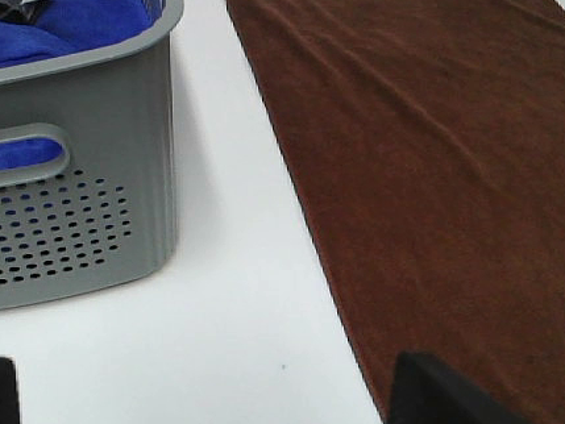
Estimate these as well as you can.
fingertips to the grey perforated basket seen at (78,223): 28 cm
